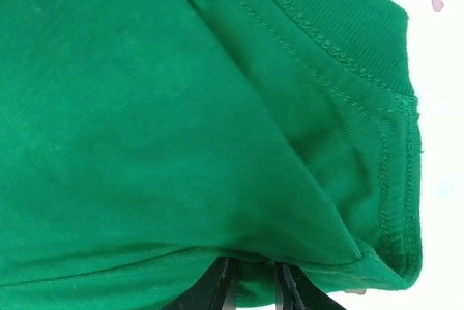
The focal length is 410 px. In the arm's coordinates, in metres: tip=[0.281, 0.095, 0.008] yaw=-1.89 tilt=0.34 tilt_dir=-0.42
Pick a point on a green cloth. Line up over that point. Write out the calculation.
Green cloth: pixel (137, 121)
Where the gripper would land: (255, 262)
Offset right in the picture: about -0.035 m
Offset up in the picture: about 0.054 m
Picture right, in the arm's axes = (cos(yaw), sin(yaw)) = (cos(-1.89), sin(-1.89)) = (-0.314, -0.949)
Picture up, in the arm's axes = (-sin(yaw), cos(yaw)) = (0.949, -0.314)
Move = offset right * picture right + offset up * picture up = -0.035 * (-0.314, -0.949) + 0.054 * (0.949, -0.314) = (0.062, 0.016) m
Goal = tip + move = (0.281, 0.095) + (0.062, 0.016) = (0.343, 0.111) m
Length of the move = sqrt(0.062^2 + 0.016^2) = 0.064 m
Already lined up (within 0.02 m)? 0.064 >= 0.02, so no
